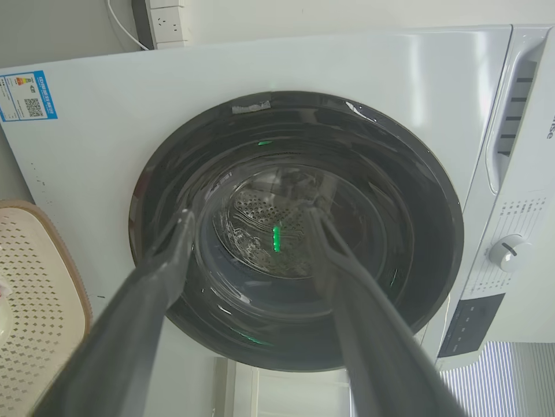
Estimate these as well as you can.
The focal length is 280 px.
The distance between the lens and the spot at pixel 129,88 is 38.0 cm.
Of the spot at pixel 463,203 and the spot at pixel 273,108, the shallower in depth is the spot at pixel 273,108.
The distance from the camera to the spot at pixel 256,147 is 38.7 cm.
